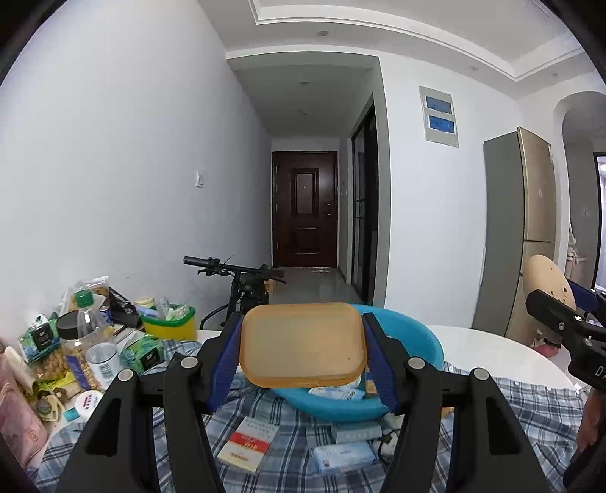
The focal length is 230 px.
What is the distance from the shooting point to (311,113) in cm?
282.5

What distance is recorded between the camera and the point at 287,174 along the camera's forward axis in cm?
410.3

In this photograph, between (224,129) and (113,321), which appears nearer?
(113,321)

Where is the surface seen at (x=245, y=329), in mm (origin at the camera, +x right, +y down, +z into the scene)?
(-26, 34, 103)

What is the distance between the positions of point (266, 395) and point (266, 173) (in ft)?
11.977

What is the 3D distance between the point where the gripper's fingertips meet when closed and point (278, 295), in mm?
2898

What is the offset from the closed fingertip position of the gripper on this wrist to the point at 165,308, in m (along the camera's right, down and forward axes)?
(-0.321, 0.089, 0.340)

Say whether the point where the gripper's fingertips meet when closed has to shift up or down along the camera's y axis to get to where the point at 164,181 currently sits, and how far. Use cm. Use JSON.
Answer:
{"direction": "up", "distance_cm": 38.7}

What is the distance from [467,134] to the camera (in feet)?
4.501

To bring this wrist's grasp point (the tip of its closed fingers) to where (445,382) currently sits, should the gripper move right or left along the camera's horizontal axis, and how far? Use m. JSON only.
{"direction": "right", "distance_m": 0.053}

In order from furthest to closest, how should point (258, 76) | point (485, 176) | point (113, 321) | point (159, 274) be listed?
point (258, 76) > point (485, 176) > point (159, 274) > point (113, 321)

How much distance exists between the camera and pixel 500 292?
1328 millimetres

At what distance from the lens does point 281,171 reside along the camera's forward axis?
4.101 m

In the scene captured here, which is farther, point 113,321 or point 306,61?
point 306,61

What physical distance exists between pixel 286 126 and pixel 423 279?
122.61 inches

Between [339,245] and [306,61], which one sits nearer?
[306,61]

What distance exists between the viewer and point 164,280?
0.954m

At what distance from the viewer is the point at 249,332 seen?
102 millimetres

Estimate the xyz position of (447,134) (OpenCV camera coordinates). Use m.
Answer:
(1.144, -0.958, 1.389)

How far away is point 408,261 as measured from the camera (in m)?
1.611

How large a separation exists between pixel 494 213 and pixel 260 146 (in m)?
2.983

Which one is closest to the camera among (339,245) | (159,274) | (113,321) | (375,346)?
(375,346)

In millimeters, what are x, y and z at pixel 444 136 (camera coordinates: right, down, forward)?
(1107, -935, 1396)

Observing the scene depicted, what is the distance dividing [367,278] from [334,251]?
1.738 meters

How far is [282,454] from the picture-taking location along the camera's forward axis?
23.7 centimetres

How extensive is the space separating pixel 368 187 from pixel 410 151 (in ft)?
3.322

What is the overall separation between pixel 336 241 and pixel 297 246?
0.732 metres
